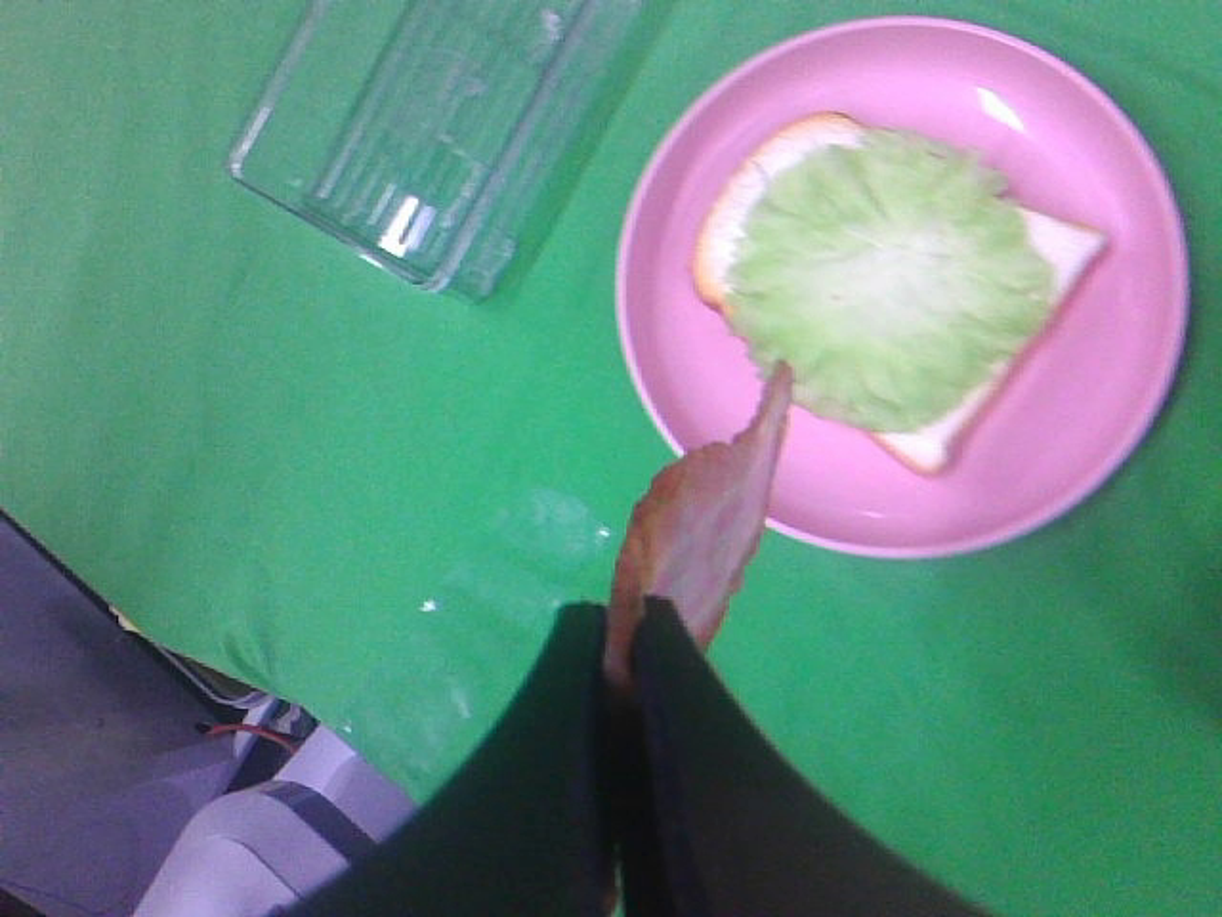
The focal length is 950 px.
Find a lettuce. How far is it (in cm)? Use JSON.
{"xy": [884, 272], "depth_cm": 36.7}
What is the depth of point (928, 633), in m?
0.365
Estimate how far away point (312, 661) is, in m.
0.443
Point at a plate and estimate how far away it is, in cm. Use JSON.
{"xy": [965, 85], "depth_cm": 38.3}
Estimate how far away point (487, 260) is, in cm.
44.4
